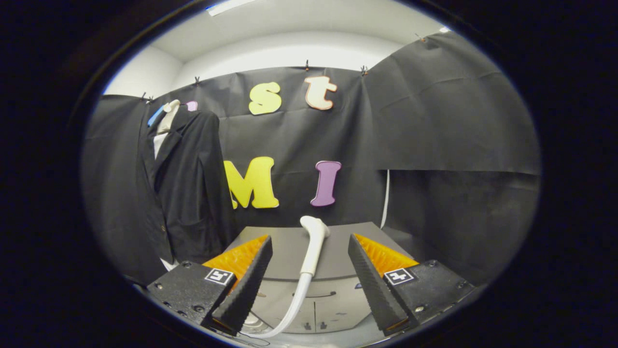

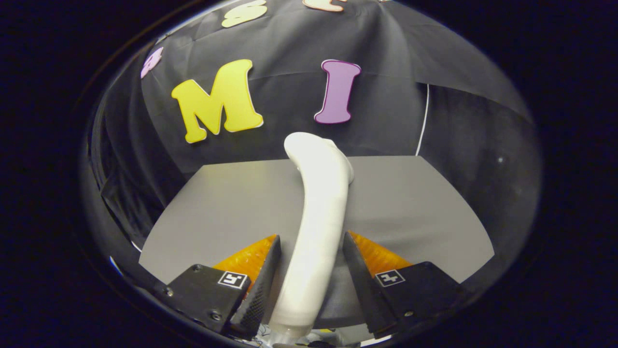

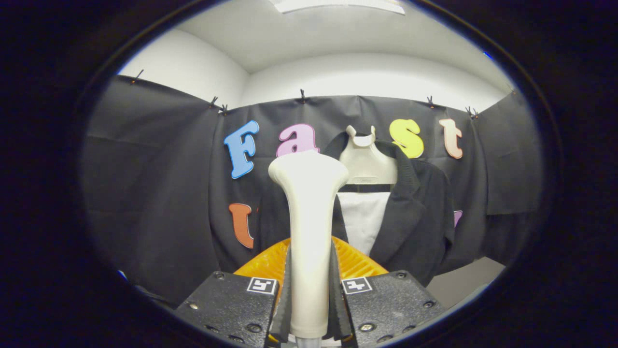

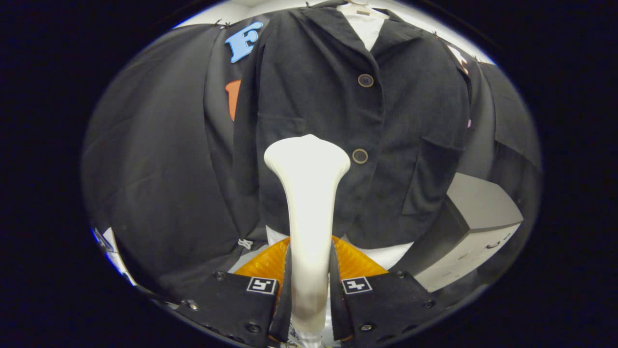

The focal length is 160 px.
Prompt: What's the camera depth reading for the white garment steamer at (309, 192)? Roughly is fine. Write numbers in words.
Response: twelve centimetres

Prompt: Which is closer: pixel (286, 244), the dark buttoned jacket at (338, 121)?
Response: pixel (286, 244)

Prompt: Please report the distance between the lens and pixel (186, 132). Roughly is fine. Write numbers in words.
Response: fifty centimetres

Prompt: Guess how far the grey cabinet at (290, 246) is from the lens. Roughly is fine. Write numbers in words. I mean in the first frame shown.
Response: forty-one centimetres

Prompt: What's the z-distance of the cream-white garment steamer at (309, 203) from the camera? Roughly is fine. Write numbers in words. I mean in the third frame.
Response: twelve centimetres

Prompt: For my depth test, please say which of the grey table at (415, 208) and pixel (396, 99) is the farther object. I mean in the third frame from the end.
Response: pixel (396, 99)

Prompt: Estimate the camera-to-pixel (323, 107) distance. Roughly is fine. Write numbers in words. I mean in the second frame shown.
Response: fifty centimetres

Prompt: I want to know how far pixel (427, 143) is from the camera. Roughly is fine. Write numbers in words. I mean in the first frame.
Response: forty-seven centimetres

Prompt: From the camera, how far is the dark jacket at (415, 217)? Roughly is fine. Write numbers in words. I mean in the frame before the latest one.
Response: twenty centimetres

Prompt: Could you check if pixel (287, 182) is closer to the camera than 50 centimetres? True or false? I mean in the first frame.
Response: false

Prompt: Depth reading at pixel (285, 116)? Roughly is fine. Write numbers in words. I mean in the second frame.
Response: fifty centimetres

